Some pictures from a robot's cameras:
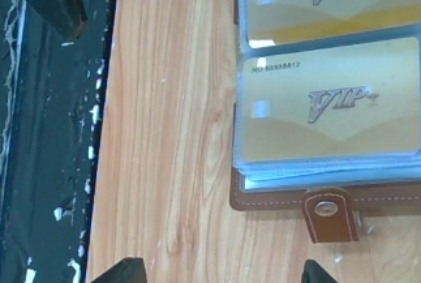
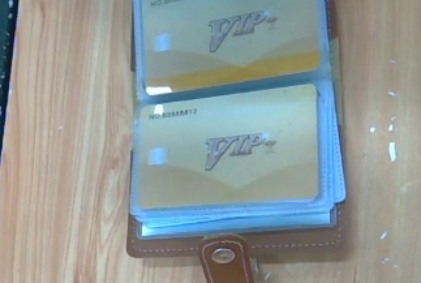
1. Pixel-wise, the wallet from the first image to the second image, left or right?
left
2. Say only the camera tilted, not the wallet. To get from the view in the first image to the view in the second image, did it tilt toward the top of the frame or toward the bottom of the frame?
toward the top of the frame
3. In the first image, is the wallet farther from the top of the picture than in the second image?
no
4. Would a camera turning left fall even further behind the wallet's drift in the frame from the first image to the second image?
no
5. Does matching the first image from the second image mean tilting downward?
yes
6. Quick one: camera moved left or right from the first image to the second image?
right
